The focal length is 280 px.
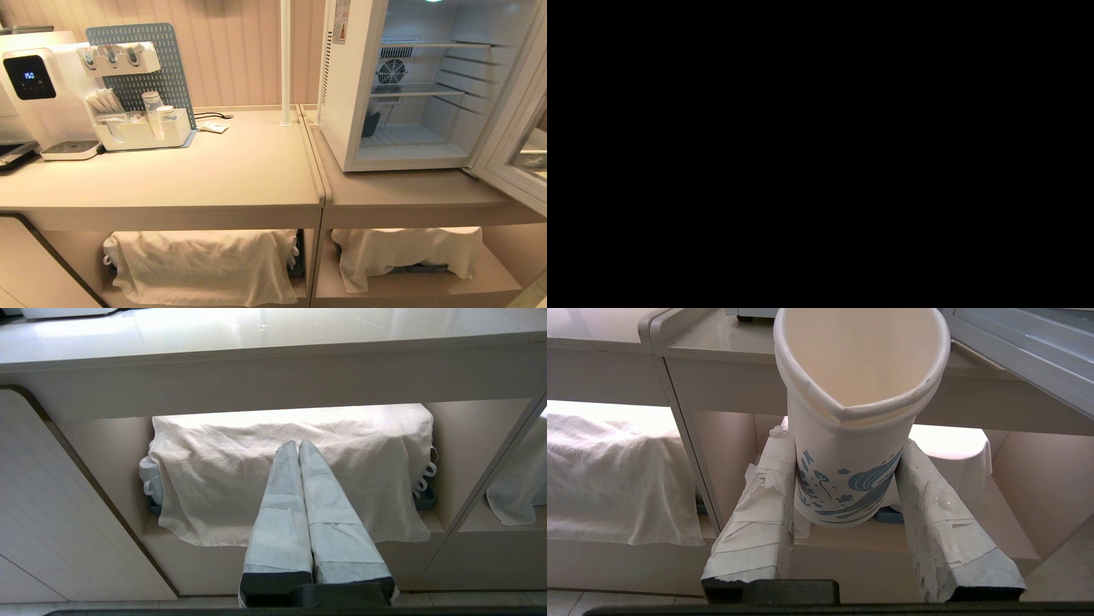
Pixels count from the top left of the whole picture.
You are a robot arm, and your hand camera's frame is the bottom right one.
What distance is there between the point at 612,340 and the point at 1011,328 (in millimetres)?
509

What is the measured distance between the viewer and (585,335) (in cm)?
38.9

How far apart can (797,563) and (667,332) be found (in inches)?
24.75

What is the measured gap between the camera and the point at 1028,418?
17.22 inches

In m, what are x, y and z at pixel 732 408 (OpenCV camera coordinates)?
(-0.142, -0.087, 0.449)

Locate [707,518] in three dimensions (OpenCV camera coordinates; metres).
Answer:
(-0.304, 0.153, 0.750)

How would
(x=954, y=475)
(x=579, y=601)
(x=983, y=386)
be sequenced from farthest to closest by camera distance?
(x=579, y=601) → (x=954, y=475) → (x=983, y=386)

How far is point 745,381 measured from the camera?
0.414 metres

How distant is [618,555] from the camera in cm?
79.7

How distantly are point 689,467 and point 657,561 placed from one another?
13.40 inches

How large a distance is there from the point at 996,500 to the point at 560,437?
123.9 cm

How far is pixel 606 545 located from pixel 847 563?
66.2 cm

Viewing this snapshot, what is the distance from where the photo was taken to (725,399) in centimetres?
44.0

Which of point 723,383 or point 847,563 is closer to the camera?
point 723,383

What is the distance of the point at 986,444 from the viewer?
668 mm

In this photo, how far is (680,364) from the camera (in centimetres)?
40.5

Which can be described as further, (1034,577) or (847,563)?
(1034,577)

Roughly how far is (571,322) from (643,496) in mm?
412

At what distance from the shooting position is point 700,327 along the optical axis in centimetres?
45.0

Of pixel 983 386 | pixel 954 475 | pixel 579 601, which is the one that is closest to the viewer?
pixel 983 386

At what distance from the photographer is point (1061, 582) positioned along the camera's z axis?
43.92 inches

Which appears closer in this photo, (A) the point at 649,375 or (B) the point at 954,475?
(A) the point at 649,375

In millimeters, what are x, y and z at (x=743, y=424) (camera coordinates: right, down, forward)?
(-214, -104, 783)
